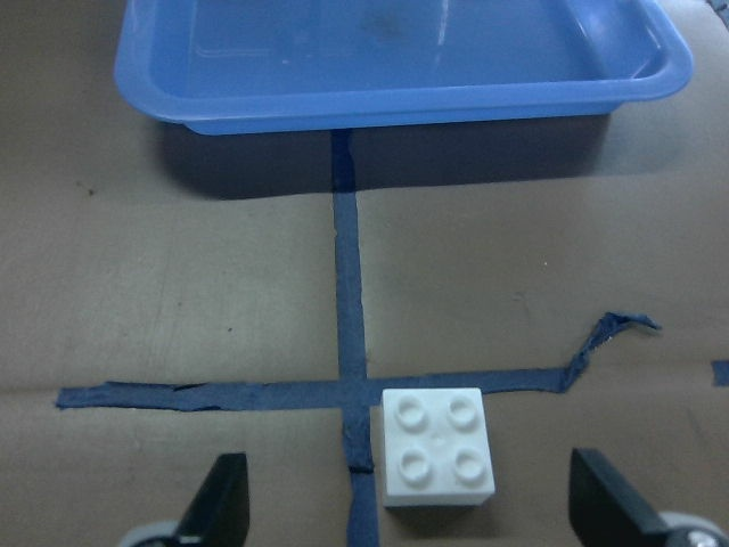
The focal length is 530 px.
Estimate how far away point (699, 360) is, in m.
0.201
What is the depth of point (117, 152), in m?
0.244
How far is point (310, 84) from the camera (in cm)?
27.2
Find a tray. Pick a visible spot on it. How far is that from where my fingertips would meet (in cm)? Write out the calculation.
Where the fingertips would meet: at (407, 467), depth ≈ 16.0 cm
Tray: at (219, 67), depth ≈ 27.6 cm
Forward = object depth - fingertip depth = 27.6 - 16.0 = 11.6 cm
Right of the fingertips ≈ -9.1 cm
Down from the fingertips ≈ -16.6 cm
Total distance = sqrt(forward^2 + right^2 + down^2) = sqrt(11.6^2 + (-9.1)^2 + (-16.6)^2) = 22.2 cm
